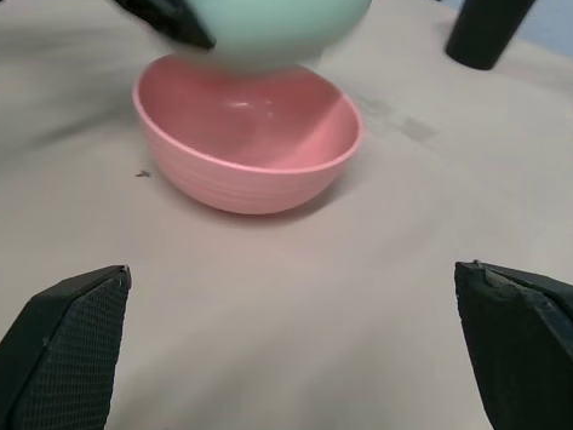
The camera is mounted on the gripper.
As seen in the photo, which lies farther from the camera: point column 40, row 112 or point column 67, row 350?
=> Point column 40, row 112
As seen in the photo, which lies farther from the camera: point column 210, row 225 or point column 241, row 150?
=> Point column 241, row 150
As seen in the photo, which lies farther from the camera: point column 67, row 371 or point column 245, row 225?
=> Point column 245, row 225
